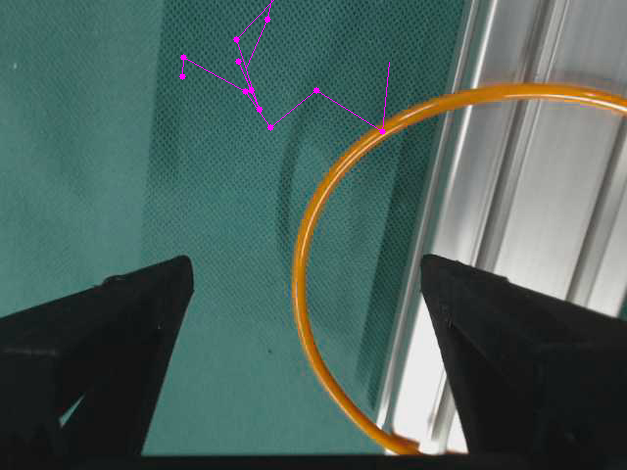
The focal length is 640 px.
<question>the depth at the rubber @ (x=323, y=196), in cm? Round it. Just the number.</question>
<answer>20</answer>
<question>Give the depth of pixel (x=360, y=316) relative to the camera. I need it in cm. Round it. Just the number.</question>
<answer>23</answer>
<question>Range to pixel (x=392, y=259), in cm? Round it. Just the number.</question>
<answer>22</answer>
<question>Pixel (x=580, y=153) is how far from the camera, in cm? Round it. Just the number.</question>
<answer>18</answer>
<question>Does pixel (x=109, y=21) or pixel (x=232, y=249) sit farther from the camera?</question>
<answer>pixel (x=232, y=249)</answer>
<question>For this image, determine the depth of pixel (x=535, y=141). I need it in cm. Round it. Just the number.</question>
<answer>18</answer>
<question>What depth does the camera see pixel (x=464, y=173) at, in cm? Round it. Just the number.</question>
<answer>18</answer>
